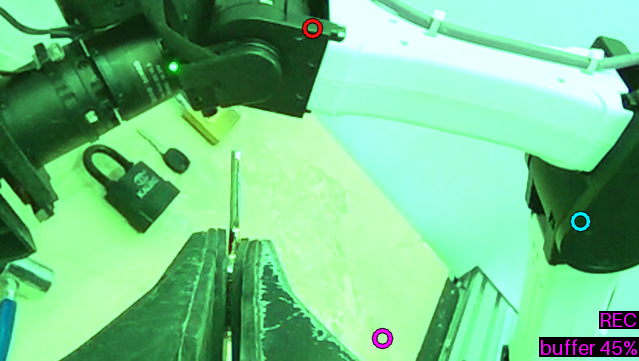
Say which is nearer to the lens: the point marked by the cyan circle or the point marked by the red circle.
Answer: point marked by the red circle
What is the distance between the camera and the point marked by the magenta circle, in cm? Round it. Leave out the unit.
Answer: 71
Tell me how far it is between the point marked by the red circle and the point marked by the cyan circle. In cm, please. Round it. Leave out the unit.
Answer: 21
